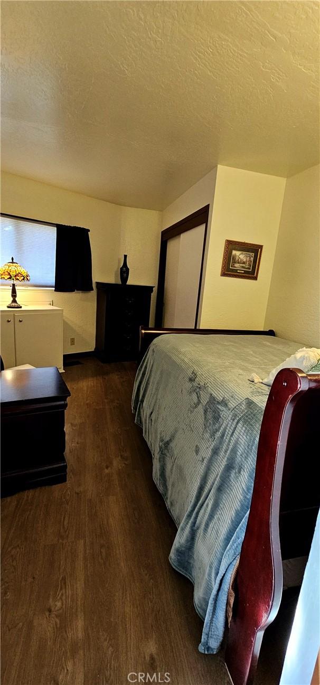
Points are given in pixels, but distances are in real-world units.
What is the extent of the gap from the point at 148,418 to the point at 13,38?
210 cm

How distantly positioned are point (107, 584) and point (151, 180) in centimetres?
324

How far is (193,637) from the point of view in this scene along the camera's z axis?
0.89 m

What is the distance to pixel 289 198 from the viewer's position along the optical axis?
2.50m

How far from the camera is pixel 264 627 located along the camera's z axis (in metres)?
0.63

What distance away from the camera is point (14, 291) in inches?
116

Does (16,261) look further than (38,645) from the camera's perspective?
Yes

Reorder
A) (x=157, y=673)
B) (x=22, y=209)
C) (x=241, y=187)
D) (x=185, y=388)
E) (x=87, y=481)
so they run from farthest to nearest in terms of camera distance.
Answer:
(x=22, y=209) > (x=241, y=187) > (x=87, y=481) > (x=185, y=388) > (x=157, y=673)

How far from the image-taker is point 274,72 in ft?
4.38

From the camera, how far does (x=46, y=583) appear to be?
3.30 feet

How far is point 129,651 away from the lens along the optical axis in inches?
33.0

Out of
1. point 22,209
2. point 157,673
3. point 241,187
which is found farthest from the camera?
point 22,209

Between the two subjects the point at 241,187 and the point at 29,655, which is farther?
the point at 241,187

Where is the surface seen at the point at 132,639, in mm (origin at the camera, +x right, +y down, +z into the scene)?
(-89, 970, 867)

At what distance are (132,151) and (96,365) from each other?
2450mm

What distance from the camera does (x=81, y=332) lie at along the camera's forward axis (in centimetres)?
389

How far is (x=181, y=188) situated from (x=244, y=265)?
1225 mm

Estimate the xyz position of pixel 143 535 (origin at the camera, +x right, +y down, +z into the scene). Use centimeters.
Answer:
(-8, 89, 123)

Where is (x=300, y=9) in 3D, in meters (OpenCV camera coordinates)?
(0.55, -1.31, 1.04)

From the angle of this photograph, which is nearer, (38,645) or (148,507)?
(38,645)

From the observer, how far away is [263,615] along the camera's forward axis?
0.62 meters

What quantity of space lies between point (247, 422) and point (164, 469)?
0.72 meters

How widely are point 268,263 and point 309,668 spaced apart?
2722 mm
